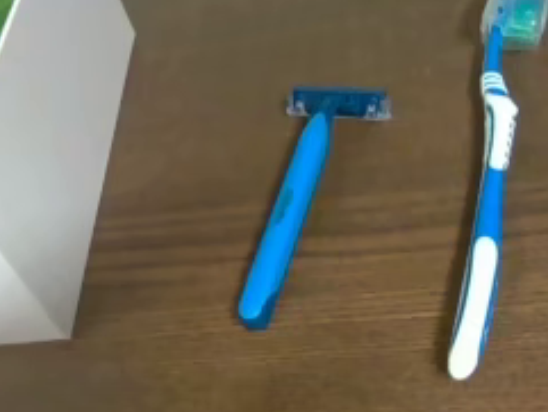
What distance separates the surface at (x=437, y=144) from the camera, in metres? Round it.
approximately 0.30 m
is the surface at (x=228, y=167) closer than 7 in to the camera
no
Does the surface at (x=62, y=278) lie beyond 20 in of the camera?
no
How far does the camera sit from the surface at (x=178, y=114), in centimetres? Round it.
approximately 35 cm
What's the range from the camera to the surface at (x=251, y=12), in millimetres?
approximately 384 mm
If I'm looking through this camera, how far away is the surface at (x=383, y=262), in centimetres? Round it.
approximately 27 cm
